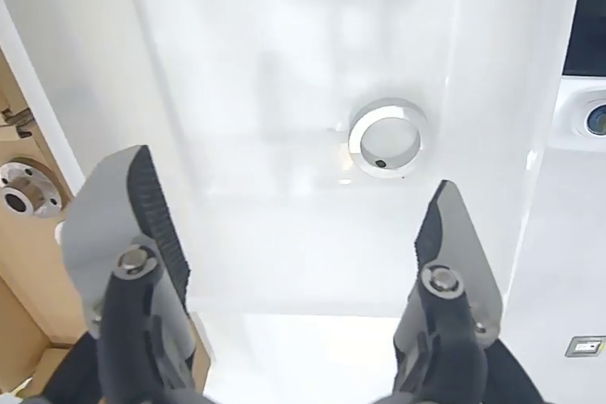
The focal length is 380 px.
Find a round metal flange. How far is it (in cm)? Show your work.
Pixel: (387, 139)
Edges: (387, 98), (387, 178)
Size in the image = 178 - 98 = 80 px
Real size ≈ 5.1 cm
Distance = focal length × real size / size in the image = 380 × 5.1 / 80 = 24.2 cm
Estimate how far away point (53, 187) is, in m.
0.30
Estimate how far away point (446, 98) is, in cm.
22.2
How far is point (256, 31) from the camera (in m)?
0.22
